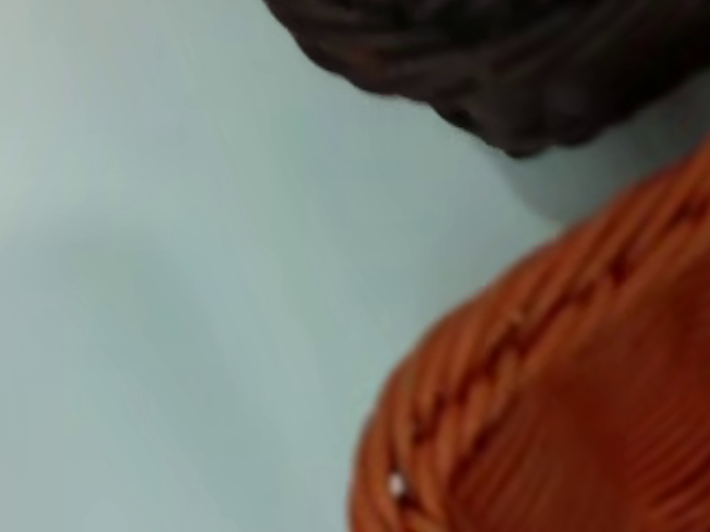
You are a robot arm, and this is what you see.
The vector from the surface at (38, 385) to the surface at (379, 117) has a length of four inches.
From the lens, the surface at (141, 95) is about twelve inches away.
The real-world distance between the surface at (300, 102) and the surface at (95, 346) is approximately three inches.
The surface at (379, 117) is at a depth of twelve inches.
